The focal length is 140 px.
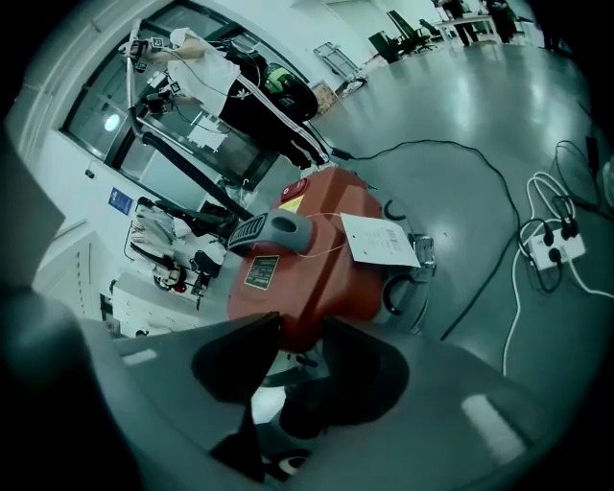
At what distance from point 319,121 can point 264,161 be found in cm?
125.0

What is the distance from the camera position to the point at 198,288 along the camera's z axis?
7.405ft

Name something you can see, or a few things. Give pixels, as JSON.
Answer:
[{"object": "white power strip", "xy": [558, 244]}, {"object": "window", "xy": [106, 120]}, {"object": "red vacuum cleaner", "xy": [317, 258]}]

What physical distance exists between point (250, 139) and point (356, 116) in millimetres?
1923

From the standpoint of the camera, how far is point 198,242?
1.94 metres

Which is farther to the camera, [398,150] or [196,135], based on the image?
[196,135]

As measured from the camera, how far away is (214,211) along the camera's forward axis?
8.910 ft

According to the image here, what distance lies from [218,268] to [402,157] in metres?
2.42

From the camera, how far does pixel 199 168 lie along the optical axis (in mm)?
2072

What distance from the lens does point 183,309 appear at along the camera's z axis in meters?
2.04

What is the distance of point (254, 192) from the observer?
233.5 centimetres

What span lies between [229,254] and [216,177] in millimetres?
1488

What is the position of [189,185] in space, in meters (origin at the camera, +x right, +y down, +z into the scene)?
(-2.048, -1.001, 2.106)

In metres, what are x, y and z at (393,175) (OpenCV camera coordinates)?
(0.462, -0.337, 0.640)

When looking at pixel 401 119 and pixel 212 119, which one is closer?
pixel 401 119

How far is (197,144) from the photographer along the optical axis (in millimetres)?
1863

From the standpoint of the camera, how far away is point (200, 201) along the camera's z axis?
7.615ft

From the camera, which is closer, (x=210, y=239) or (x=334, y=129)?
(x=334, y=129)
